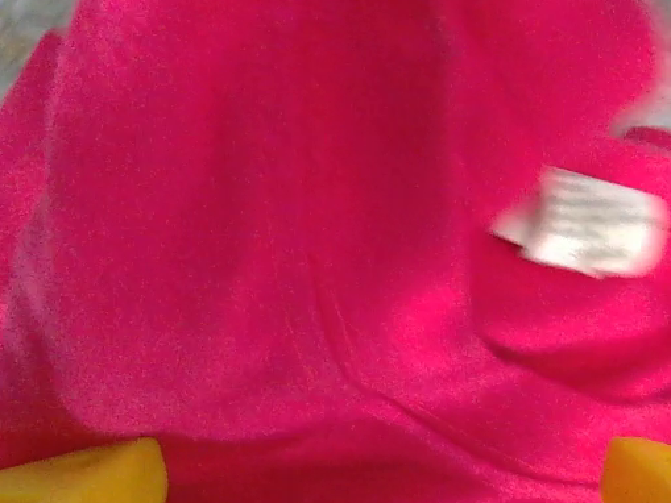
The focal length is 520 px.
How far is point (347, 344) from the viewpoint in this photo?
0.118 m

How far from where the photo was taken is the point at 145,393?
0.314 ft

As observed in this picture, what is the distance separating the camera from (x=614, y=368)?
16.7 centimetres

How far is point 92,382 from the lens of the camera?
0.300ft

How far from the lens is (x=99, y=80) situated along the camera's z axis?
94 millimetres

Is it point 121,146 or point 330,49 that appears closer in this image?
point 121,146

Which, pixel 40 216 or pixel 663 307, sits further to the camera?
pixel 663 307

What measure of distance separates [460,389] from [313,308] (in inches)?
1.93

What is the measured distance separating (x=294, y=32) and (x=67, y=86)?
0.047 meters

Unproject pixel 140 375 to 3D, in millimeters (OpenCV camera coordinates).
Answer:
(-35, 23, 95)

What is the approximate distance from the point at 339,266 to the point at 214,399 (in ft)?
0.128

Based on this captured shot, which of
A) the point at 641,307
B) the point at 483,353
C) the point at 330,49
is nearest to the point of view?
the point at 330,49

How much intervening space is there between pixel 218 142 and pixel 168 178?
0.042 feet

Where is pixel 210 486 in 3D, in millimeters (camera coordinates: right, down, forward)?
(-26, 48, 106)

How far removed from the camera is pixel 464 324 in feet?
0.438

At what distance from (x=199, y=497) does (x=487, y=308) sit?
8.6 centimetres

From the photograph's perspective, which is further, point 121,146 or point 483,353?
point 483,353

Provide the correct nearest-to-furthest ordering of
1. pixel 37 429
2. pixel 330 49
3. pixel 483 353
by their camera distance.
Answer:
1. pixel 37 429
2. pixel 330 49
3. pixel 483 353

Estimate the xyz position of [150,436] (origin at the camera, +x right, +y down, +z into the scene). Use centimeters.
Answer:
(-3.4, 3.4, 9.6)

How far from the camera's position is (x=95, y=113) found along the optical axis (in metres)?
0.094

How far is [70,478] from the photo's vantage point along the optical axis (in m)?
0.076

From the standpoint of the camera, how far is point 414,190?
0.407 ft

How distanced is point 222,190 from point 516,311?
0.090m
